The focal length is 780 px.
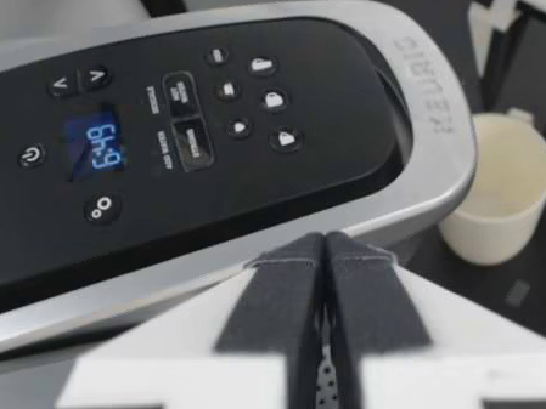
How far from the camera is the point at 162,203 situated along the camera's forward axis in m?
0.237

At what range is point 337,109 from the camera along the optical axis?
25.3 cm

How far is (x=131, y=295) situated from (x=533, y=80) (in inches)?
16.76

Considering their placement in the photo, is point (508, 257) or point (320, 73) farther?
point (508, 257)

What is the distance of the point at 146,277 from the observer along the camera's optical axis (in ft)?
0.756

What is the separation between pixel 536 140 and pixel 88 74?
281 mm

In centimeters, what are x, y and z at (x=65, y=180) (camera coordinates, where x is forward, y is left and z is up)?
(24.3, 6.4, 0.7)

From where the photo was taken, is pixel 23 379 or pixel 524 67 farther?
pixel 524 67

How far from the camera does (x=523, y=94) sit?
563 millimetres

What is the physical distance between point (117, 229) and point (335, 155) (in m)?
0.070

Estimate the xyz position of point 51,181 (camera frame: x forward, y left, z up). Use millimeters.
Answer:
(243, 68, 7)

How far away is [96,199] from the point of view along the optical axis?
23.8cm

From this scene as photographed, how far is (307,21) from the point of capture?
0.273 meters

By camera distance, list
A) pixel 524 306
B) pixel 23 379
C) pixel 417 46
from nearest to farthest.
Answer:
pixel 23 379 < pixel 417 46 < pixel 524 306

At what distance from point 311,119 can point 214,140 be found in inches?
1.25

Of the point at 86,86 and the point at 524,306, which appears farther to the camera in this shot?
the point at 524,306

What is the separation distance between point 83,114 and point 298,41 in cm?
7.6

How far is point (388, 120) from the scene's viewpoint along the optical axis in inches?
9.87

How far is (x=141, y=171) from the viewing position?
24.3 centimetres

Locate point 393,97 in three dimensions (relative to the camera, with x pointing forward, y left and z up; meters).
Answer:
(0.258, -0.040, 0.036)

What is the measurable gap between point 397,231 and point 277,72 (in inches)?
2.63

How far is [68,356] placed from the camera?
0.230 meters

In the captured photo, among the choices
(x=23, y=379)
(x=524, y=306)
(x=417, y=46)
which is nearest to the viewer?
(x=23, y=379)
